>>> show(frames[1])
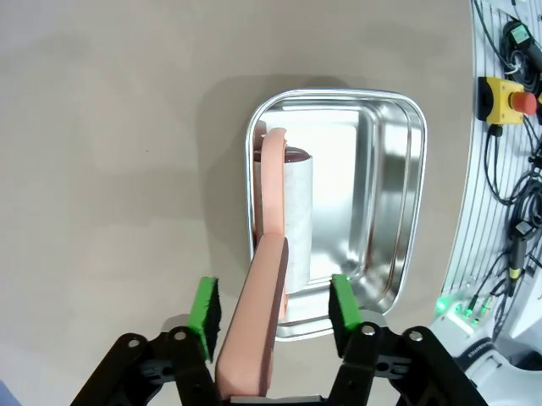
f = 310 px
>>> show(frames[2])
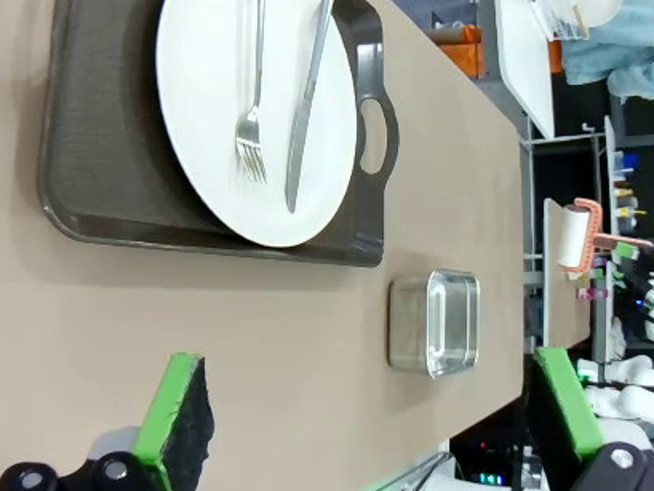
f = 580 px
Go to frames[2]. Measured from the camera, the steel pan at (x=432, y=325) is 64 cm away.
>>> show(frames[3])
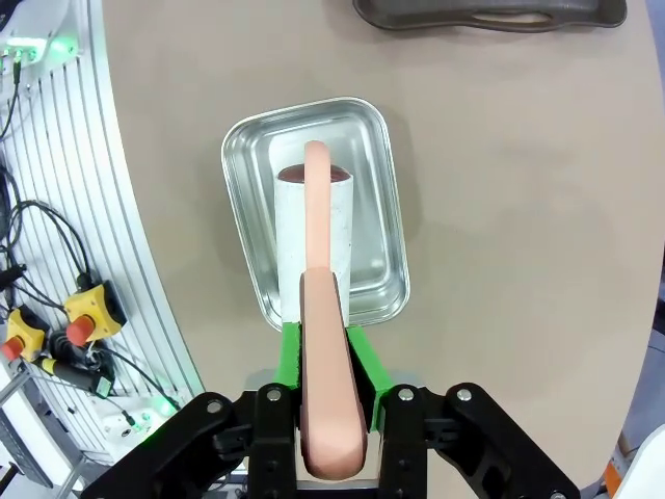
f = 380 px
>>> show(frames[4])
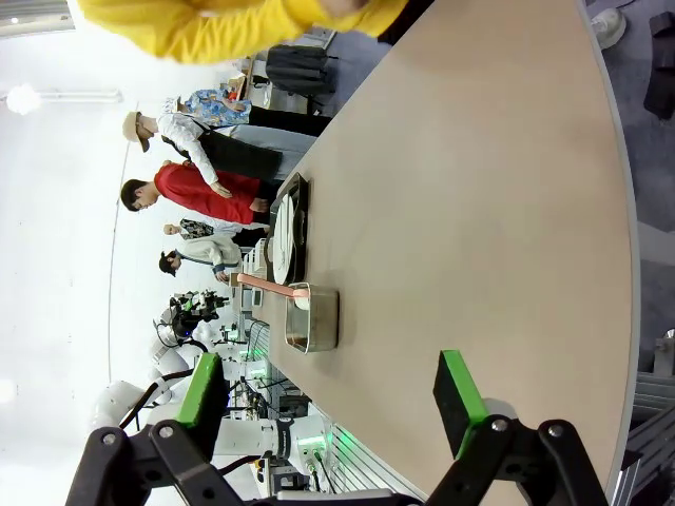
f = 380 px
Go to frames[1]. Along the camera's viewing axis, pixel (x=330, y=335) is 32 cm out.
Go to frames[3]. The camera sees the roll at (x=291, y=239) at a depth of 19 cm.
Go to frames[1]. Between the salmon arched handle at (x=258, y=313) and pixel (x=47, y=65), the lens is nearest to the salmon arched handle at (x=258, y=313).
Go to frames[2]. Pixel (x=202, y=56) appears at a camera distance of 40 cm.
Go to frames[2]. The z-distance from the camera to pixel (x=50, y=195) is 30 cm.
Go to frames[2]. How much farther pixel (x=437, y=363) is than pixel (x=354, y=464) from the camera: 11 cm.
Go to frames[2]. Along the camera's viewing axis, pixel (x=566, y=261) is 93 cm out.
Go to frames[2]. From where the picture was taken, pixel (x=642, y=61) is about 174 cm away.
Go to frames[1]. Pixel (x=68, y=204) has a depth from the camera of 20 cm.
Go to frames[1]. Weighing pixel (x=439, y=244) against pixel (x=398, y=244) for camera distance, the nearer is pixel (x=398, y=244).
